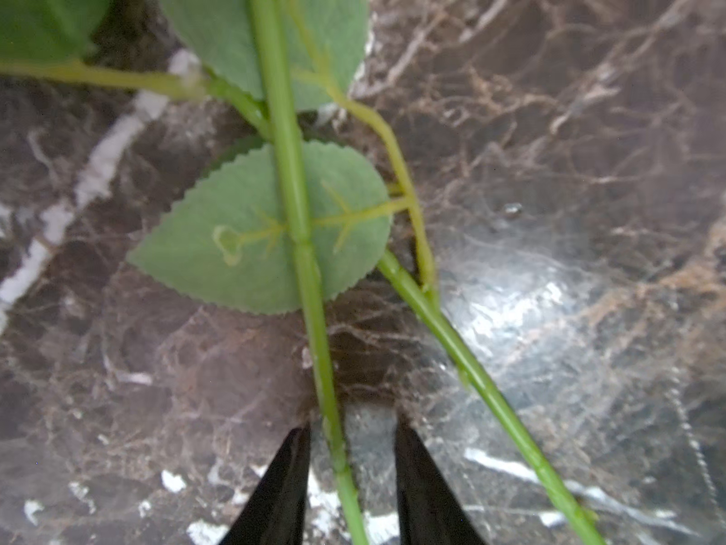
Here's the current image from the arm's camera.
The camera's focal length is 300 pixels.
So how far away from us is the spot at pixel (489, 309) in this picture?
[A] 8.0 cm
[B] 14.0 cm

[A] 8.0 cm

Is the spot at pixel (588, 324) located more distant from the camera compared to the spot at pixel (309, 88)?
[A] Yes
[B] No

[A] Yes

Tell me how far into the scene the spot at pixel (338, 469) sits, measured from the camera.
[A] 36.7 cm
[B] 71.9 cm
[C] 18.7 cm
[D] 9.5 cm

[D] 9.5 cm

